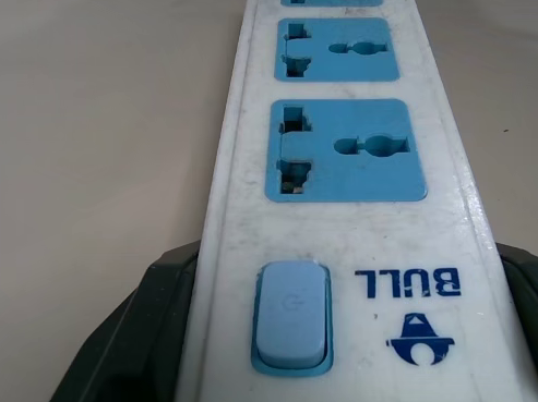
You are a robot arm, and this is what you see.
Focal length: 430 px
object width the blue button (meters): 0.011
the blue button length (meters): 0.017
